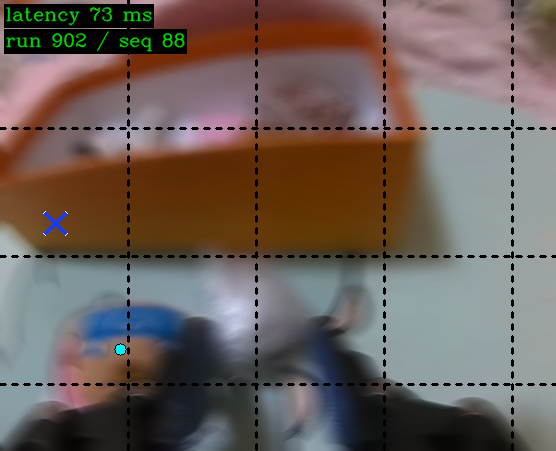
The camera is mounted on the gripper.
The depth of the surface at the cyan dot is 0.099 m.
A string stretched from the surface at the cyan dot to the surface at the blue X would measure 0.093 m.
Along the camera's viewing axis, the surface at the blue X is 0.146 m out.
